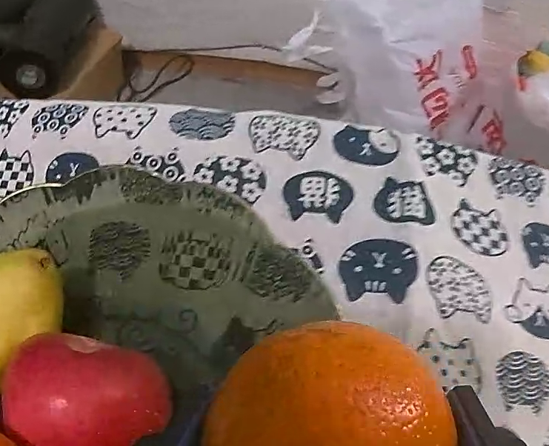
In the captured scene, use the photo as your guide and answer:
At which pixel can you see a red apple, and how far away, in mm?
(81, 405), 141 mm

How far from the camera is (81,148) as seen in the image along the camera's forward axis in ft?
0.873

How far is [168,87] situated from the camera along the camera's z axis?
0.844 m

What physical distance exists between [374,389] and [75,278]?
0.205 metres

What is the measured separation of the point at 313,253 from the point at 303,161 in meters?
0.058

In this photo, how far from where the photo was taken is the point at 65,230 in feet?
0.819

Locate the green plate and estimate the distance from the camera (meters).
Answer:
(181,250), 0.245 meters

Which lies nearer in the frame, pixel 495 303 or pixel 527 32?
pixel 495 303

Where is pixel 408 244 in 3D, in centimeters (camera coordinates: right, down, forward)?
(6.9, 1.1, 22.6)

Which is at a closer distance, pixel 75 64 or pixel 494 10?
pixel 494 10

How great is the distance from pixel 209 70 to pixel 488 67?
1.705ft

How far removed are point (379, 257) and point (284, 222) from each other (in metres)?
0.056

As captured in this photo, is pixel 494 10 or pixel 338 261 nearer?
pixel 338 261

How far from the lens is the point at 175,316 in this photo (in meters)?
0.228

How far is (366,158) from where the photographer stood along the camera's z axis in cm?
26.1

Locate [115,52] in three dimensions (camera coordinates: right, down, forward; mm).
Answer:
(-308, -331, 795)

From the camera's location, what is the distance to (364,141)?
267 millimetres

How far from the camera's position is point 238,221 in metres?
0.247

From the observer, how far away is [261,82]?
86.0 centimetres
